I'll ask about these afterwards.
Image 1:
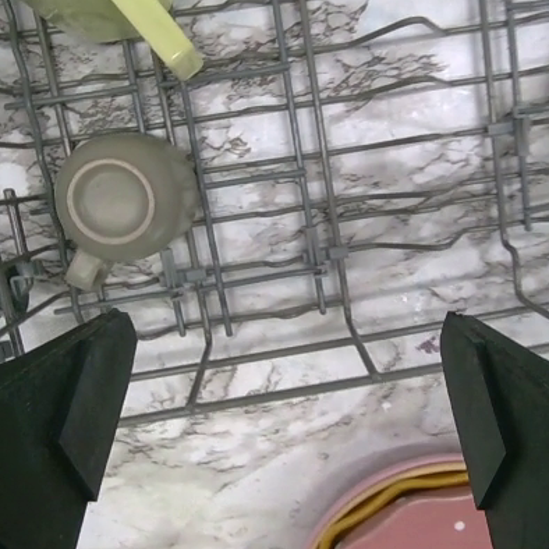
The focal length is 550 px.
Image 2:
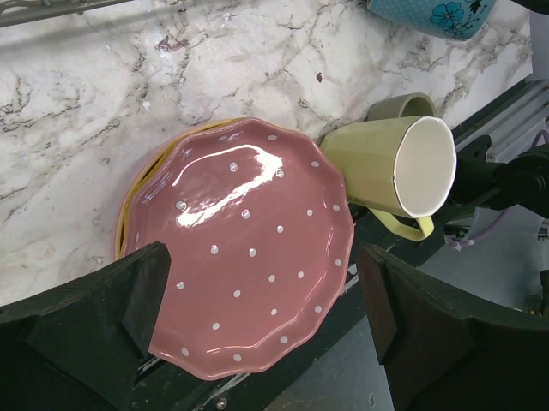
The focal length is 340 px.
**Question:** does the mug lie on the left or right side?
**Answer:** right

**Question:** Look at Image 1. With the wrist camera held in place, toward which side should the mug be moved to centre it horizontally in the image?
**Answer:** right

